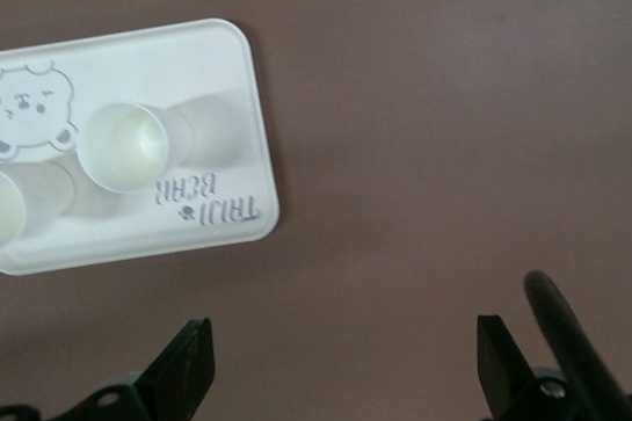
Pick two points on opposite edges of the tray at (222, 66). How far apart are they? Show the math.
Real size ~ 22.5 cm
Edges: (109, 35), (142, 256)
Apparent size = sqrt((142 - 109)**2 + (256 - 35)**2) = 223 px
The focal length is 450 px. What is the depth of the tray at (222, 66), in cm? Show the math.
Depth = focal length * real size / apparent size = 450 * 22.5 / 223 = 45.4 cm
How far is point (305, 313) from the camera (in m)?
0.478
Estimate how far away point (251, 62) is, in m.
0.434
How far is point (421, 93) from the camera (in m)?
0.447
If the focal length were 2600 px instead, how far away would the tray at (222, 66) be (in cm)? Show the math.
Depth = focal length * real size / apparent size = 2600 * 22.5 / 223 = 262.3 cm
